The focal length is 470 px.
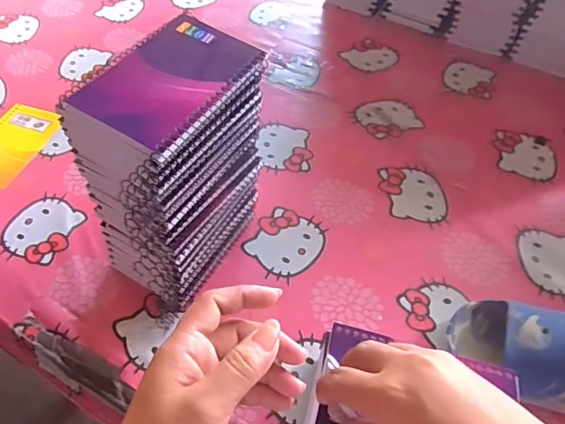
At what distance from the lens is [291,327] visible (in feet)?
1.443

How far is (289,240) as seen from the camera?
49.7 cm

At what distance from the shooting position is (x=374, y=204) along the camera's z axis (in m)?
0.539

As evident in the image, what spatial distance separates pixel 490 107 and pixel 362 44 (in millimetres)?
201

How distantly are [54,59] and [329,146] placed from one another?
0.412 m

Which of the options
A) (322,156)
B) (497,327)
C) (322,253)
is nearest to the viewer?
(497,327)

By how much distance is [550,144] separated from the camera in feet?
2.026

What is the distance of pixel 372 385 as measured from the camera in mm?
247

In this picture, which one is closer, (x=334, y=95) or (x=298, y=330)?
(x=298, y=330)

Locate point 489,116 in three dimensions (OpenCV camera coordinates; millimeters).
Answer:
(270, -126, 650)

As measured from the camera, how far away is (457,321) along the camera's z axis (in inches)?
17.22

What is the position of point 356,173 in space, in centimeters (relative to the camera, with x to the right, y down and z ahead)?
(8.6, -4.5, 56.5)

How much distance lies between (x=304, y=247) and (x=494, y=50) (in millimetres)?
455

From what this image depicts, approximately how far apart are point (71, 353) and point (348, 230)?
29.6 cm

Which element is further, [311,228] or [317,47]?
[317,47]

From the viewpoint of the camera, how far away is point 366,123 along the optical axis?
2.027 feet

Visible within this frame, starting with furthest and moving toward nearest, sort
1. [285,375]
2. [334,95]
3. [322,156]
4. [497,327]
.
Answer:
[334,95] → [322,156] → [497,327] → [285,375]

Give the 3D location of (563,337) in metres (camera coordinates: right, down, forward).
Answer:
(0.223, 0.100, 0.402)

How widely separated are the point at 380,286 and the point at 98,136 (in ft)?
0.982

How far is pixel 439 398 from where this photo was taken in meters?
0.233

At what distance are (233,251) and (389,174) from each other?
0.215 m

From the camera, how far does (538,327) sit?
41.1 centimetres
